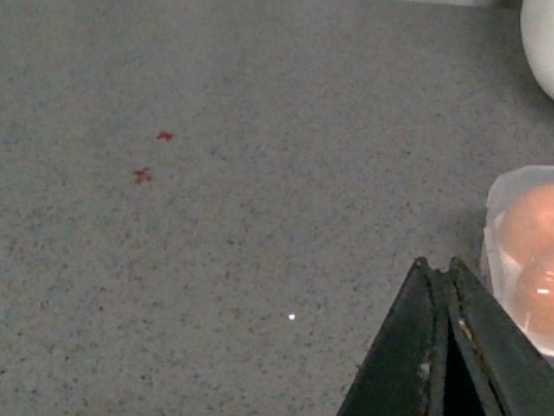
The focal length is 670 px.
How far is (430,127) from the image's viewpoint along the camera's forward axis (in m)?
0.476

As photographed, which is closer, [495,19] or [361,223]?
[361,223]

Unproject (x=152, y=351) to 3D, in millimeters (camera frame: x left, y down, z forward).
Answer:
(55, 64, 323)

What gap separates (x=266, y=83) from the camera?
1.765ft

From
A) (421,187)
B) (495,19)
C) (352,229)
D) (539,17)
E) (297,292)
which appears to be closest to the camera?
(297,292)

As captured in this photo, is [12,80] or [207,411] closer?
[207,411]

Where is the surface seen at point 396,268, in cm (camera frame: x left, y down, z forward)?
(-6.4, 3.2, 35.8)

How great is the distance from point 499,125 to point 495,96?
0.044m

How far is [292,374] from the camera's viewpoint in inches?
12.10

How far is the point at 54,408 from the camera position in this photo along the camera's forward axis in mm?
302

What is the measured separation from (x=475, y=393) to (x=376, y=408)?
0.47 inches

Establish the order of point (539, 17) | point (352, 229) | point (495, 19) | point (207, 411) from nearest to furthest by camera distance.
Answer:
point (207, 411) < point (352, 229) < point (539, 17) < point (495, 19)

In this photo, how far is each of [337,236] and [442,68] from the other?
0.805 ft

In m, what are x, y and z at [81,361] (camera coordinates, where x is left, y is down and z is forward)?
(0.086, 0.067, 0.321)

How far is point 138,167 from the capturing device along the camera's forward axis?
1.457 ft

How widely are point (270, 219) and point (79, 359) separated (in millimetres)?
127

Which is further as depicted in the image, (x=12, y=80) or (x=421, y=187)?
(x=12, y=80)

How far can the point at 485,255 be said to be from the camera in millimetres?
318

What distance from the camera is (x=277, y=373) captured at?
30.9 centimetres

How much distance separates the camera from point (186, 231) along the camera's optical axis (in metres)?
0.390

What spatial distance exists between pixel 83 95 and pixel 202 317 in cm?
25.9

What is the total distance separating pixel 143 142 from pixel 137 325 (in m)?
0.169

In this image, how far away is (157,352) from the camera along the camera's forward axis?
322 millimetres
